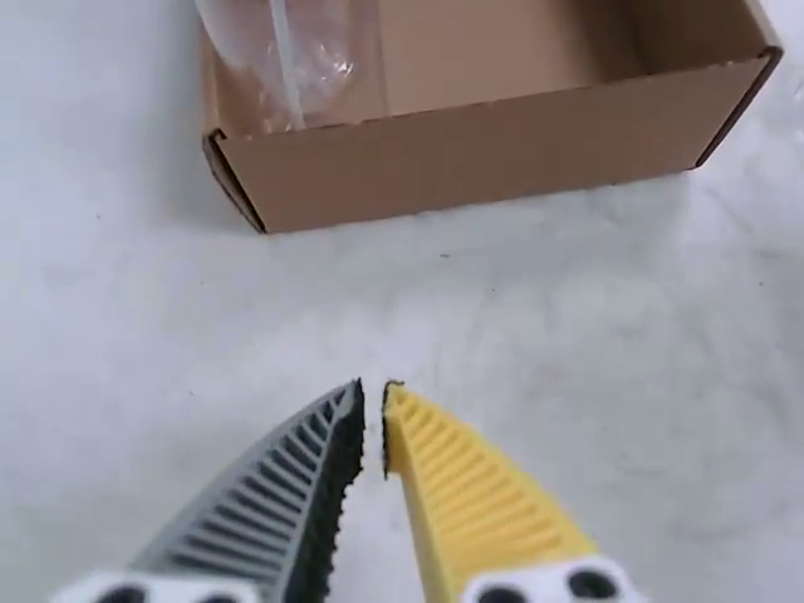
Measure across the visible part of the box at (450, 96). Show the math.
Physical size ≈ 15.0 cm
Opposite edges: (208, 132), (780, 48)
Size in the image = √((780 - 208)² + (132 - 48)²) = 578 px
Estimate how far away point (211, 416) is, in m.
0.168
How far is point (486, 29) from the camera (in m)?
0.226
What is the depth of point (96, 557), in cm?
15.5
